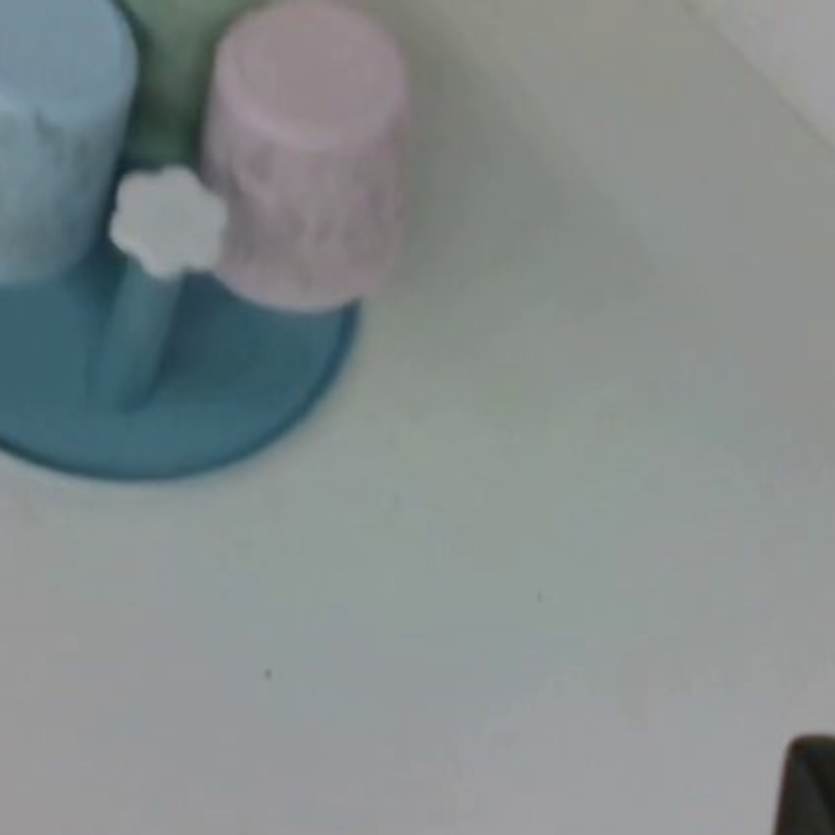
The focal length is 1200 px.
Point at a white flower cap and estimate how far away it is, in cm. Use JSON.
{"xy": [167, 219], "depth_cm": 33.1}
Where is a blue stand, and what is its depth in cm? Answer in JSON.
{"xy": [4, 357], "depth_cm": 44.5}
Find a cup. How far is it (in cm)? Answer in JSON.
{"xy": [4, 114], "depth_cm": 32.5}
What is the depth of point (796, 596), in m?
0.533
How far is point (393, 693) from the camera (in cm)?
46.3
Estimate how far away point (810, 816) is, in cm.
10.7
